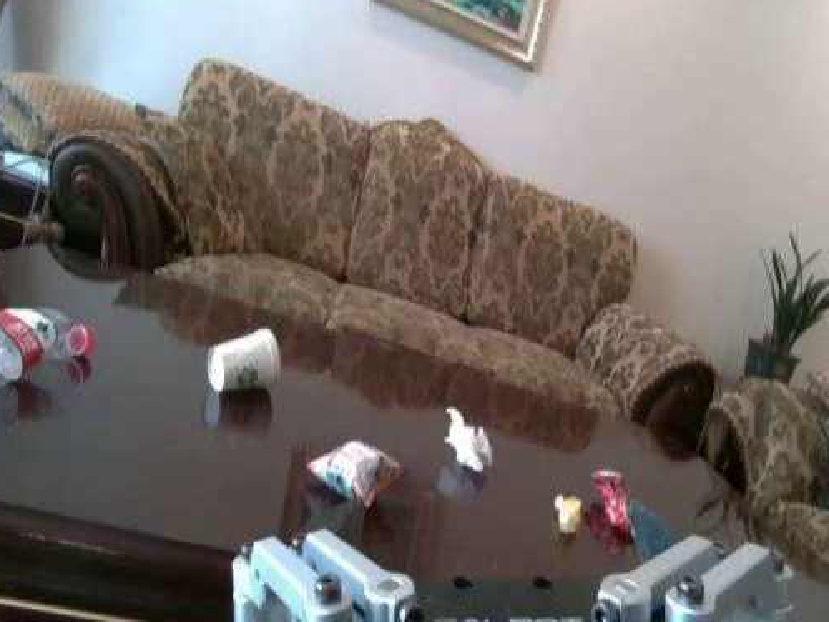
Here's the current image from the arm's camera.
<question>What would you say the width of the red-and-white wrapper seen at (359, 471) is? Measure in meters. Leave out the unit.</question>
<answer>0.084</answer>
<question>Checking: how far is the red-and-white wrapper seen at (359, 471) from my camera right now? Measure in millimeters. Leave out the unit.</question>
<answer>707</answer>
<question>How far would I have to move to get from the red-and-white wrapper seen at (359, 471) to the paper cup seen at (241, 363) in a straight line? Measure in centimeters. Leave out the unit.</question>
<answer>29.7</answer>
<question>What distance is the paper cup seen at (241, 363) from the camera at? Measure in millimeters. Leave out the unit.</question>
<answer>875</answer>
